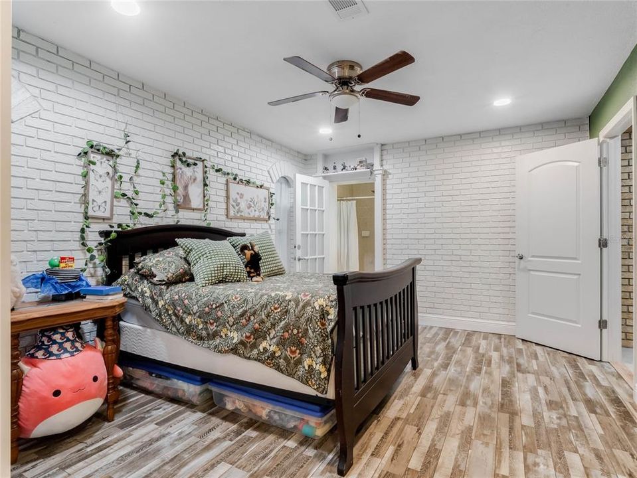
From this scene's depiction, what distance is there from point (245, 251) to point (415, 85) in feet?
7.01

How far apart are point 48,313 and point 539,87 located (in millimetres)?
4116

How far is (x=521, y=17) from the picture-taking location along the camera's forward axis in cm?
210

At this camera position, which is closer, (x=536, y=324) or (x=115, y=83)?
(x=115, y=83)

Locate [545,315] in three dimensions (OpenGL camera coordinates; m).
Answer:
(2.43, -0.82, -3.63)

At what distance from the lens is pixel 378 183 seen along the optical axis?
491 cm

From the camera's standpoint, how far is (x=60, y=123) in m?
2.44

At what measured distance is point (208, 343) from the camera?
221cm

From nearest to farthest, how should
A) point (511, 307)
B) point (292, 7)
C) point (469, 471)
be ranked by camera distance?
point (469, 471) → point (292, 7) → point (511, 307)

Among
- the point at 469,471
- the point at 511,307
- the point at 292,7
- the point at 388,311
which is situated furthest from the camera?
the point at 511,307

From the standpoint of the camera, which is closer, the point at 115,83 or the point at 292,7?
the point at 292,7

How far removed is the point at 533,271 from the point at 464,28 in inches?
108

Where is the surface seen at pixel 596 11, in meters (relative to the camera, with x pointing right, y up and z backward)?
(1.68, 1.38, -2.04)

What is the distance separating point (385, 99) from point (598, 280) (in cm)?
266

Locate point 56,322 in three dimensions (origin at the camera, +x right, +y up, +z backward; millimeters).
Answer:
(-1494, -476, -1931)

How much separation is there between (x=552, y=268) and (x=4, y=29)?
14.0 ft

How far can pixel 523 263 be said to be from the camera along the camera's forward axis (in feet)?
12.6

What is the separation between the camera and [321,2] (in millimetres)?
1975

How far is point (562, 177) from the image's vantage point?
349cm

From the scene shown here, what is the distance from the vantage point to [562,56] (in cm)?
253

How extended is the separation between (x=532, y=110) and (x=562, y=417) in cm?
298

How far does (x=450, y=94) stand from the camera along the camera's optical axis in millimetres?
3205

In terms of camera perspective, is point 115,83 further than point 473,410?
Yes
